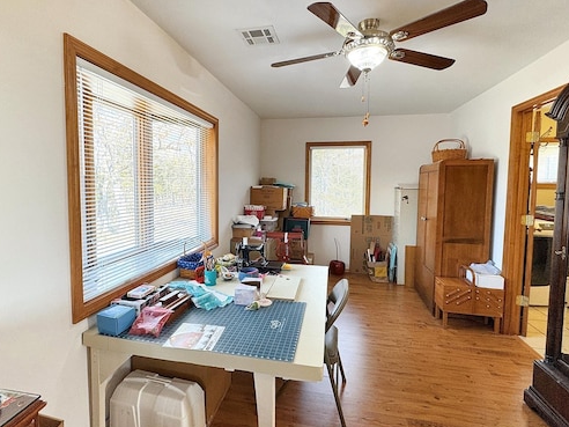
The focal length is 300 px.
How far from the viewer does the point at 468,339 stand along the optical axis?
295 cm

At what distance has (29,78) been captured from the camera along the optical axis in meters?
1.13

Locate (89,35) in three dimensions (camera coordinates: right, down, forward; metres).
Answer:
(-0.96, -0.87, 1.40)

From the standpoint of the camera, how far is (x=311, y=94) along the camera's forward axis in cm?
346

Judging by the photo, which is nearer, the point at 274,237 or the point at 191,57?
the point at 191,57

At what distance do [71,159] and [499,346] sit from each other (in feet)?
11.6

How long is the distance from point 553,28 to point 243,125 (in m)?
2.94

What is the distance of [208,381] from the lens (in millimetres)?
1738

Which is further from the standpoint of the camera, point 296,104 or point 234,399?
point 296,104

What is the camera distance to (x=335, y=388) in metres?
1.83

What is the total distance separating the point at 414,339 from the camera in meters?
2.90

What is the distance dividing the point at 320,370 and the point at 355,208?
12.5ft

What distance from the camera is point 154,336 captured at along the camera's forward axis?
56.8 inches

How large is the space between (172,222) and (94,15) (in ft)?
4.65

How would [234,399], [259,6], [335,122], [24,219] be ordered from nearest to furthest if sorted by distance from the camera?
[24,219] → [259,6] → [234,399] → [335,122]

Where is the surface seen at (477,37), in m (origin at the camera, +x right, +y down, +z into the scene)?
(1.34, -1.24, 2.15)

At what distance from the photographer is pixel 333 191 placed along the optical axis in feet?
16.1

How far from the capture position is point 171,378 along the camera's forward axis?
1.63 metres

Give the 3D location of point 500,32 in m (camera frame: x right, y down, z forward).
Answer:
(1.45, -1.23, 2.09)

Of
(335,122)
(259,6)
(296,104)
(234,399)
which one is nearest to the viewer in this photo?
(259,6)

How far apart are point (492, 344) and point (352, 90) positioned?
281cm

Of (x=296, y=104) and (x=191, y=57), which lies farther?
(x=296, y=104)

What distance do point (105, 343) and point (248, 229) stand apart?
217 cm
